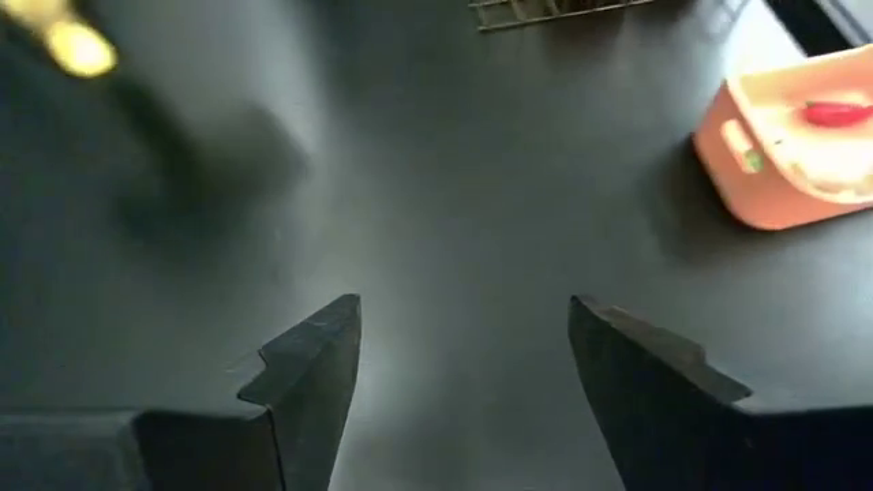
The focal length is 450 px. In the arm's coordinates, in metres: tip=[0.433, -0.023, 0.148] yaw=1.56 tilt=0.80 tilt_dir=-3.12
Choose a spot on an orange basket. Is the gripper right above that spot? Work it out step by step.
Orange basket: pixel (805, 137)
Spot straight below the gripper: (462, 388)
Offset right in the image ≈ 0.236 m
Offset up in the image ≈ 0.160 m
Image right, in the arm's axes = (cos(yaw), sin(yaw)) = (cos(1.56), sin(1.56)) = (0.011, 1.000)
Image up, in the arm's axes = (-sin(yaw), cos(yaw)) = (-1.000, 0.011)
Move = offset right × image right + offset up × image up = 0.236 × (0.011, 1.000) + 0.160 × (-1.000, 0.011) = (-0.157, 0.238) m
Target = tip + move = (0.433, -0.023) + (-0.157, 0.238) = (0.276, 0.215) m
Distance to move = √((-0.157)² + 0.238²) = 0.285 m
Lined up (within 0.02 m)? 0.285 ≥ 0.02, so no
